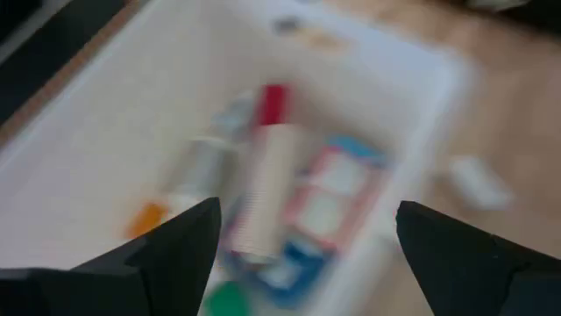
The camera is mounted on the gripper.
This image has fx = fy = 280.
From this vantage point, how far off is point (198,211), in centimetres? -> 9.2 centimetres
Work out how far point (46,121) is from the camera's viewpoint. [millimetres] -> 229 millimetres
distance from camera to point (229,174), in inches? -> 16.1 inches
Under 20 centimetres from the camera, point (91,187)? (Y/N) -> N
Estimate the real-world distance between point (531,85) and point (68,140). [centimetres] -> 60.9 centimetres
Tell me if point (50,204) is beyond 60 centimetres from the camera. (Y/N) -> N
